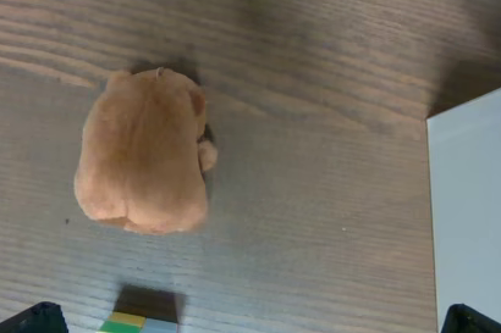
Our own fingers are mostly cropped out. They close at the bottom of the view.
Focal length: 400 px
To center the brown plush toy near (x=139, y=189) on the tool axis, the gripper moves 6.2 cm to the left and 3.1 cm down.
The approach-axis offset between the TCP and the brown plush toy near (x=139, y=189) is 13.3 cm.
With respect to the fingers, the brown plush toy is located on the left.
